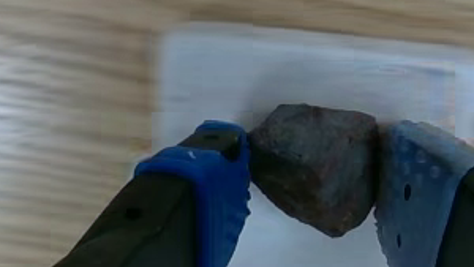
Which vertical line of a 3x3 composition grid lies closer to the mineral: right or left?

right

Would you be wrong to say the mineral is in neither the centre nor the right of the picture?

yes

